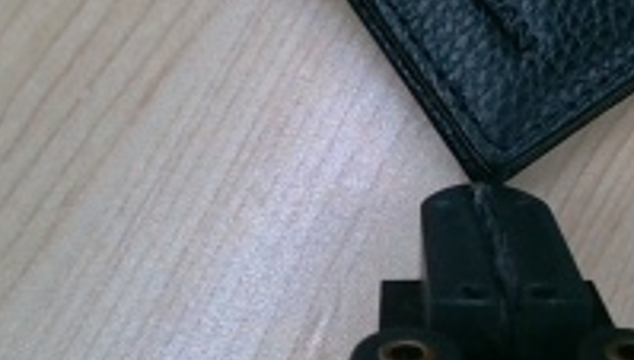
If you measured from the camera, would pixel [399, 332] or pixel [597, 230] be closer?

Pixel [399, 332]

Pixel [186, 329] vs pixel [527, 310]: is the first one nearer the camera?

No

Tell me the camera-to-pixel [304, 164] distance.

12.0 cm

